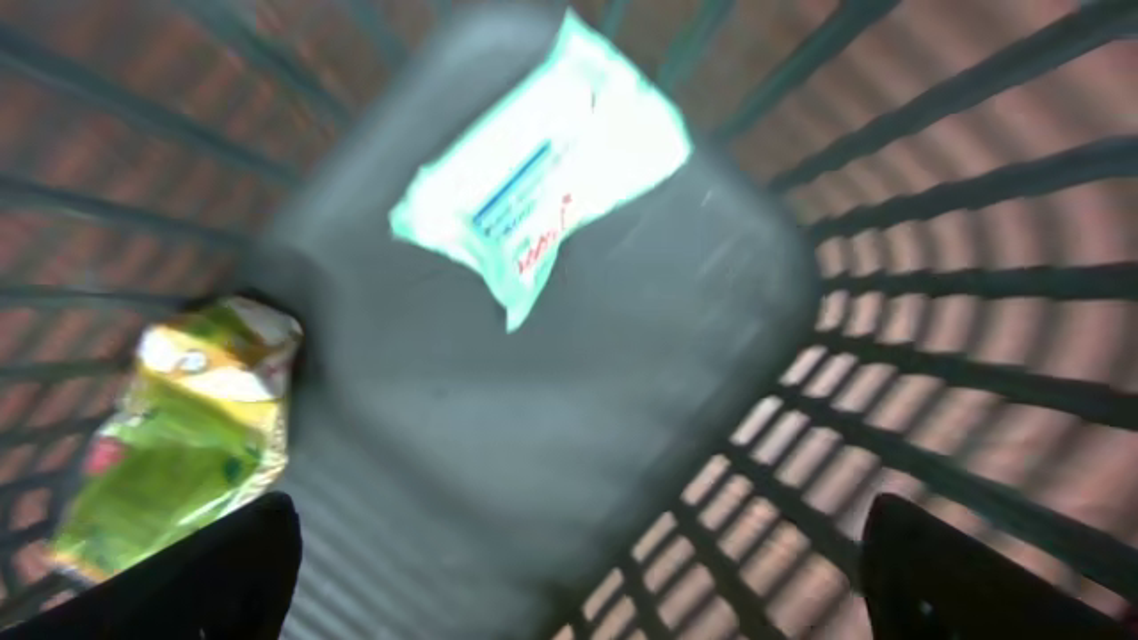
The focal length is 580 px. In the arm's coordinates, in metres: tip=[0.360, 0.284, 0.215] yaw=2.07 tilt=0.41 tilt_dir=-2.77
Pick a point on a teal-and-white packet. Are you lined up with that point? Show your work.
Teal-and-white packet: at (532, 160)
Going straight down, the gripper lands at: (548, 372)
Error right in the image ~ -0.008 m
Error up in the image ~ 0.099 m
Image right, in the arm's axes = (cos(yaw), sin(yaw)) = (cos(2.07), sin(2.07)) = (-0.479, 0.878)
Image up, in the arm's axes = (-sin(yaw), cos(yaw)) = (-0.878, -0.479)
Move = error right * image right + error up * image up = -0.008 * (-0.479, 0.878) + 0.099 * (-0.878, -0.479) = (-0.083, -0.054) m
New position = tip + move = (0.360, 0.284) + (-0.083, -0.054) = (0.277, 0.230) m
Length of the move = sqrt((-0.083)**2 + (-0.054)**2) = 0.099 m
Lined up (within 0.02 m)? 0.099 >= 0.02, so no
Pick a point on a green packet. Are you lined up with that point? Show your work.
Green packet: at (178, 436)
Going straight down, the gripper lands at: (548, 372)
Error right in the image ~ -0.160 m
Error up in the image ~ -0.023 m
Image right, in the arm's axes = (cos(yaw), sin(yaw)) = (cos(2.07), sin(2.07)) = (-0.479, 0.878)
Image up, in the arm's axes = (-sin(yaw), cos(yaw)) = (-0.878, -0.479)
Move = error right * image right + error up * image up = -0.160 * (-0.479, 0.878) + (-0.023) * (-0.878, -0.479) = (0.097, -0.129) m
New position = tip + move = (0.360, 0.284) + (0.097, -0.129) = (0.457, 0.155) m
Length of the move = sqrt(0.097**2 + (-0.129)**2) = 0.161 m
Lined up (within 0.02 m)? 0.161 >= 0.02, so no
